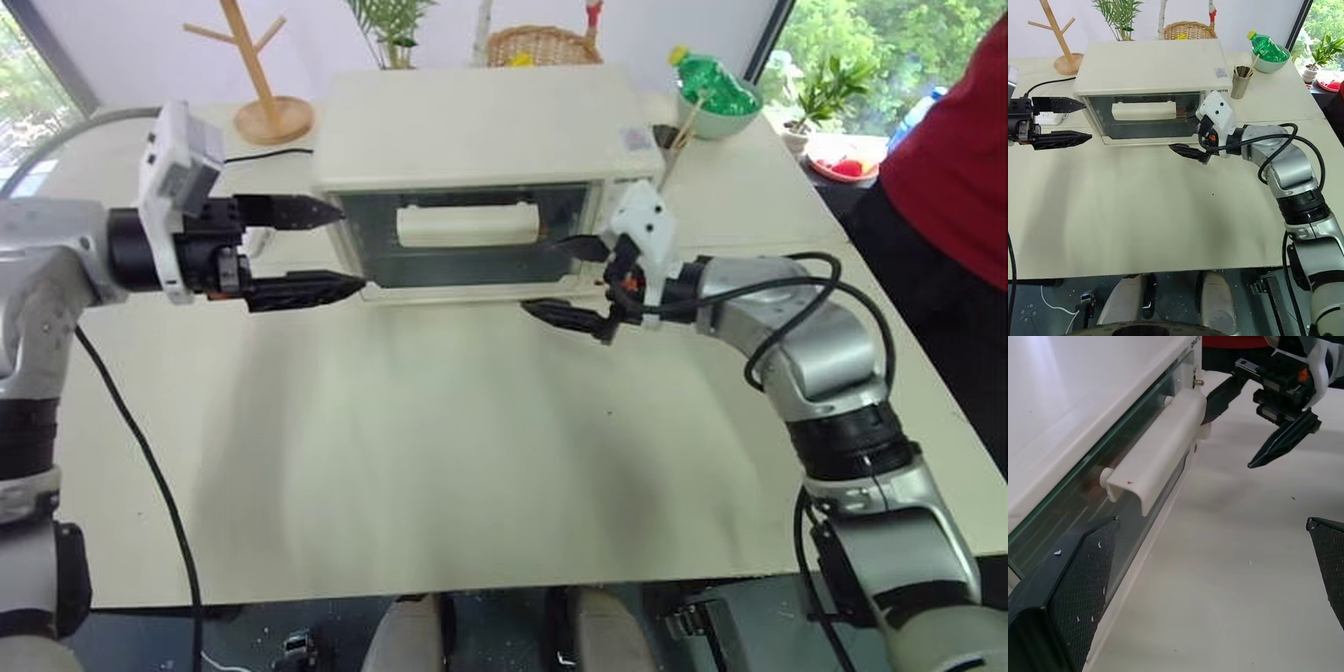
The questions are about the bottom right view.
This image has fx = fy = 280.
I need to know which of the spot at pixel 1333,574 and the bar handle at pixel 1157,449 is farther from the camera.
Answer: the bar handle at pixel 1157,449
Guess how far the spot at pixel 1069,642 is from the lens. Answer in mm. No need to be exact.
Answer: 65 mm
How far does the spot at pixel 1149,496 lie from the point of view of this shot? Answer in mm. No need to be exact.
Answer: 168 mm
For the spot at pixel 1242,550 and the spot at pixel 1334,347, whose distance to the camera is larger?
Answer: the spot at pixel 1242,550
